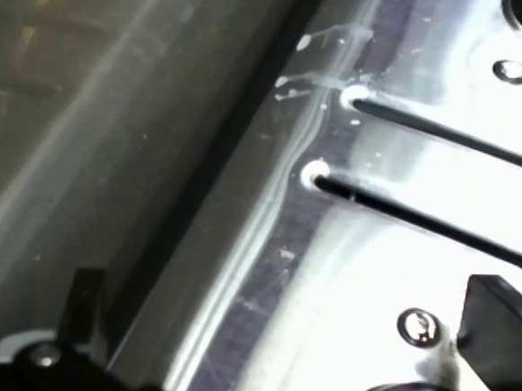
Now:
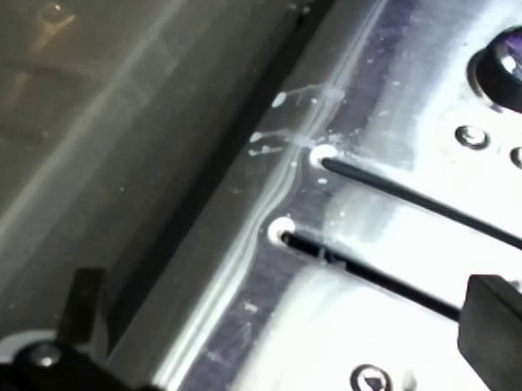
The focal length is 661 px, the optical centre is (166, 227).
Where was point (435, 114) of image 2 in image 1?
[469, 50]
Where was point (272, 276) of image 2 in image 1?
[307, 220]
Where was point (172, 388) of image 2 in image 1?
[203, 346]
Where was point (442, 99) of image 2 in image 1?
[475, 34]
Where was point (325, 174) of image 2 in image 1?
[357, 115]
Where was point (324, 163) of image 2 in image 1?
[355, 104]
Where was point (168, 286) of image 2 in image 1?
[197, 238]
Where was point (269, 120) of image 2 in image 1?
[294, 63]
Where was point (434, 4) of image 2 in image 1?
out of view
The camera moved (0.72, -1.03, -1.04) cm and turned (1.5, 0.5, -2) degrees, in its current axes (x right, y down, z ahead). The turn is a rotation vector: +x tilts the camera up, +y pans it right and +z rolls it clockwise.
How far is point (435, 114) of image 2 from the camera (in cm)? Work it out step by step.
In image 1: (469, 50)
Lens distortion: small
With the camera's turn undone = (469, 50) rotated by (-1.5, -0.5, 2) degrees = (466, 80)
Parallax in y = 80 - 114 = -34 px
Pixels from centre = 80 - 227 = -147 px
Depth = (focal length * move down - pixels from centre * move ahead) / parallax = (661 * (-1.03) - (-147) * (-1.04)) / (-34) = (-680.83 - 152.88) / (-34) = -833.71 / (-34) = 24.5 cm
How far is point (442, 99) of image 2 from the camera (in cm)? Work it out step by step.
In image 1: (475, 34)
Lens distortion: small
With the camera's turn undone = (475, 34) rotated by (-1.5, -0.5, 2) degrees = (472, 64)
Parallax in y = 64 - 99 = -35 px
Pixels from centre = 64 - 227 = -163 px
Depth = (focal length * move down - pixels from centre * move ahead) / parallax = (661 * (-1.03) - (-163) * (-1.04)) / (-35) = (-680.83 - 169.52) / (-35) = -850.35 / (-35) = 24.3 cm
